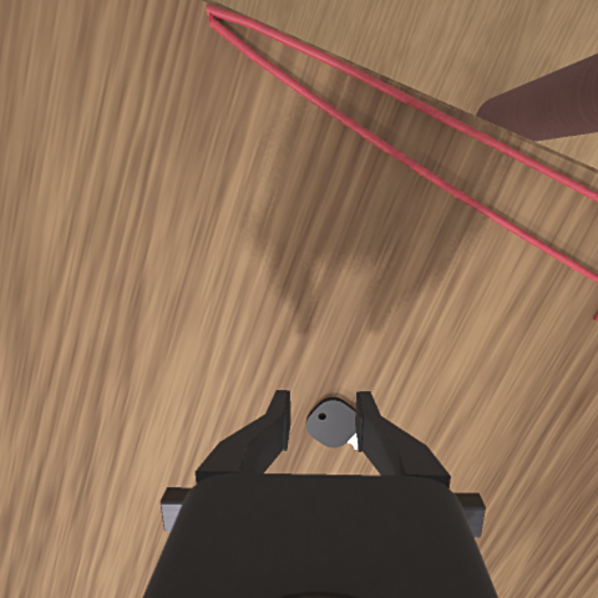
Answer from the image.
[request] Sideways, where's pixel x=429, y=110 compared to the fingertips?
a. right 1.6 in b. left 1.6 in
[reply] a
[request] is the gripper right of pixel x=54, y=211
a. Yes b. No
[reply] a
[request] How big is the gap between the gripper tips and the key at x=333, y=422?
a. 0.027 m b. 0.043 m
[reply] b
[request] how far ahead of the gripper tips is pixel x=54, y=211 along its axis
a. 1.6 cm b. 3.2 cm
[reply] b
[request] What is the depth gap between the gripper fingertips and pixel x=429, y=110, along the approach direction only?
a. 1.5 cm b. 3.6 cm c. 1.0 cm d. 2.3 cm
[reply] b
